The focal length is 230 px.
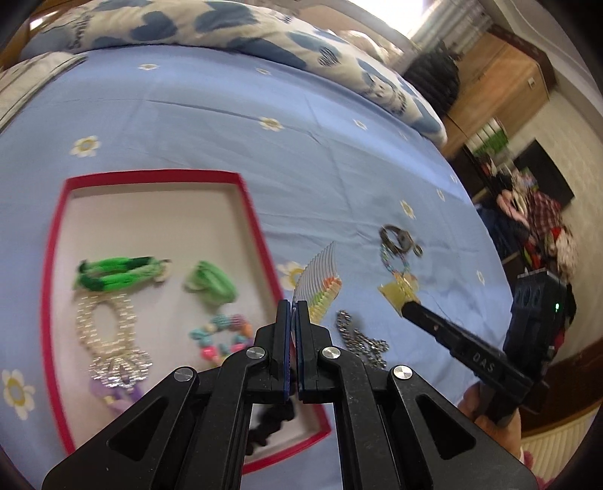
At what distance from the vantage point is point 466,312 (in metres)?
0.37

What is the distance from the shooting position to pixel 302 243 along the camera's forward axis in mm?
280

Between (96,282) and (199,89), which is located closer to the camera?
(96,282)

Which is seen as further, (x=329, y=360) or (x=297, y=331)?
(x=297, y=331)

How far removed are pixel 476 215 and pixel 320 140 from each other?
0.80m

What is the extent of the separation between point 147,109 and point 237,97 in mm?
190

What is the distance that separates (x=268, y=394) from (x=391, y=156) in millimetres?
661

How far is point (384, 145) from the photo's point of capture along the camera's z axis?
1.962ft

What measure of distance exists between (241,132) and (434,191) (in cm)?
60.3

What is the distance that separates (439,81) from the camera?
1423mm

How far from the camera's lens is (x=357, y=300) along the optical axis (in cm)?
27.2

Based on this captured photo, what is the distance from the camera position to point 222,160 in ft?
0.96

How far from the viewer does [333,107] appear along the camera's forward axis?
1.896 ft

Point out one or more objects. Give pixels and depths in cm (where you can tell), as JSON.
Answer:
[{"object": "silver chain necklace", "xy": [121, 369]}, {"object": "pastel bead bracelet", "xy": [222, 336]}, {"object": "clear hair comb", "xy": [315, 290]}, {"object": "red-rimmed tray", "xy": [249, 211], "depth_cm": 24.3}]

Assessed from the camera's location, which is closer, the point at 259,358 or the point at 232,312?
the point at 259,358

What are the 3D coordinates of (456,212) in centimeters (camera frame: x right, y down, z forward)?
(56.4, -12.4, 63.9)

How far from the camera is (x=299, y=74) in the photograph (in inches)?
23.82

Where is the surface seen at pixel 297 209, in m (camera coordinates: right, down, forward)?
(0.009, -0.052, 0.306)
